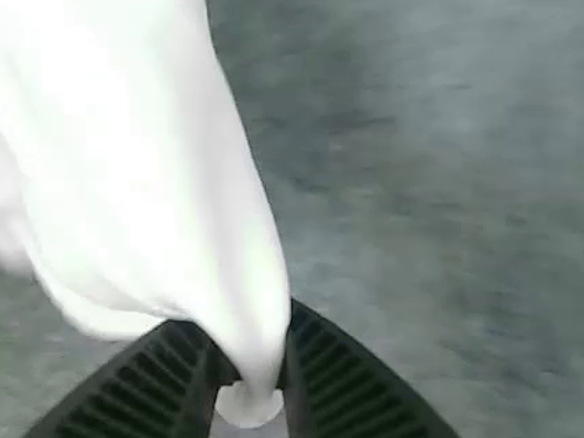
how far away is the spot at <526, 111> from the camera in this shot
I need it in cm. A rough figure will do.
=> 30 cm
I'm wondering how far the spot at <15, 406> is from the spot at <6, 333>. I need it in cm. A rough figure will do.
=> 3 cm
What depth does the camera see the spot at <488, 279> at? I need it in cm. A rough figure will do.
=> 31 cm
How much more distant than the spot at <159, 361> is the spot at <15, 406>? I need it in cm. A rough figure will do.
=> 16 cm
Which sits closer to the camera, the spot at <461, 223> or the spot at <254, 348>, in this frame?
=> The spot at <254, 348>
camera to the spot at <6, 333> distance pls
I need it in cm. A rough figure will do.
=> 27 cm
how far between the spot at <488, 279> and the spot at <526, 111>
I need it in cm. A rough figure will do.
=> 8 cm
